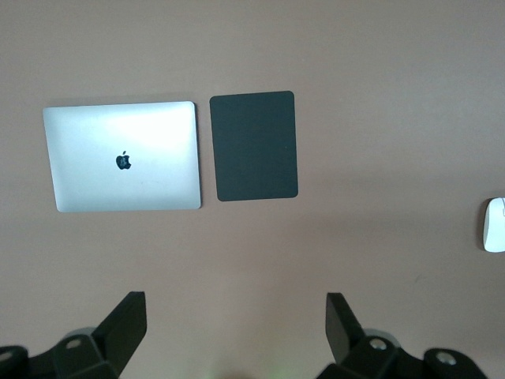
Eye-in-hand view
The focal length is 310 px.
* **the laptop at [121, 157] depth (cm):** 61.1
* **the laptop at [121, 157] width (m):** 0.212
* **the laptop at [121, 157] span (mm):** 304
